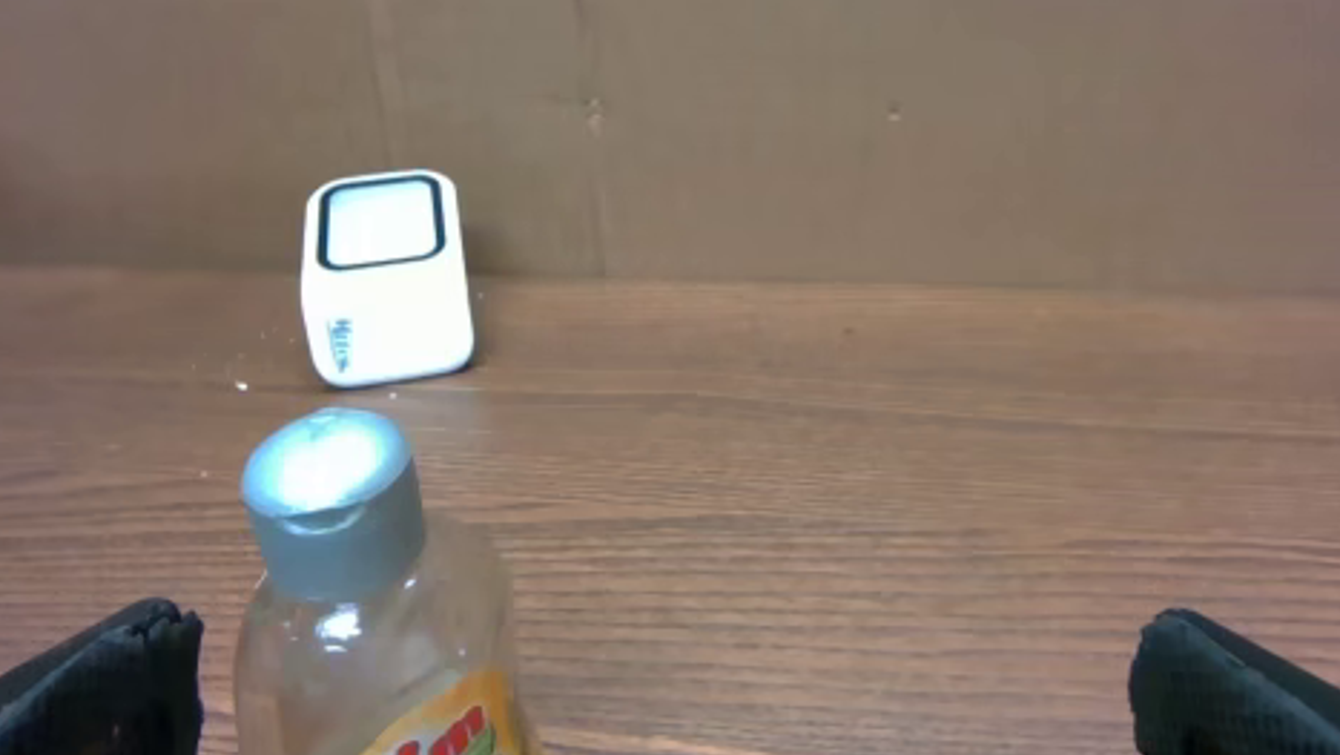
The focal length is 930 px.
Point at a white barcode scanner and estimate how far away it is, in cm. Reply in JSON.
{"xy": [388, 317], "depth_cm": 51.1}
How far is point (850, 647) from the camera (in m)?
0.34
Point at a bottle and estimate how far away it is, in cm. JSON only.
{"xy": [388, 747], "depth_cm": 17.9}
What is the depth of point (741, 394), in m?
0.50
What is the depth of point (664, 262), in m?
0.65
